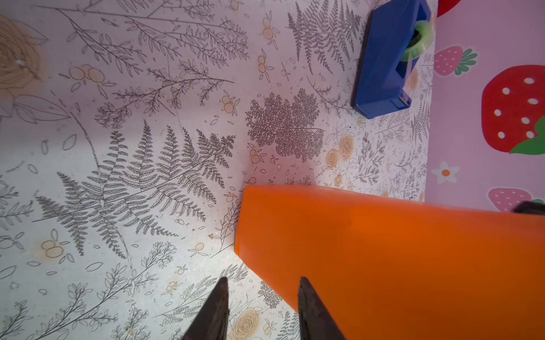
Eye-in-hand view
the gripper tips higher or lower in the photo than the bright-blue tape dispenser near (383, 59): lower
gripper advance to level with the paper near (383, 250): 1.0 cm
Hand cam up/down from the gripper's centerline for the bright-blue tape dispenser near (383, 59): up
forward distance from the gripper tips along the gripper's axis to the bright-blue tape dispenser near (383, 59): 26.4 cm
